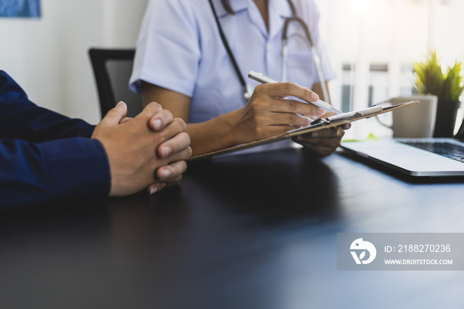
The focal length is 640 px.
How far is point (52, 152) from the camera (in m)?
0.78
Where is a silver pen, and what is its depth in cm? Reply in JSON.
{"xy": [274, 81], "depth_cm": 97.5}
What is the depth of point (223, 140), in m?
1.05
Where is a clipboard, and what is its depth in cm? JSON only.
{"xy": [314, 126], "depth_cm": 82.7}
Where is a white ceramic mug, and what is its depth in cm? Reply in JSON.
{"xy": [414, 117], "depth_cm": 124.8}
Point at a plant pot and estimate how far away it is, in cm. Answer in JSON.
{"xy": [446, 118], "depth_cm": 128.8}
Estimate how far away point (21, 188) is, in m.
0.77
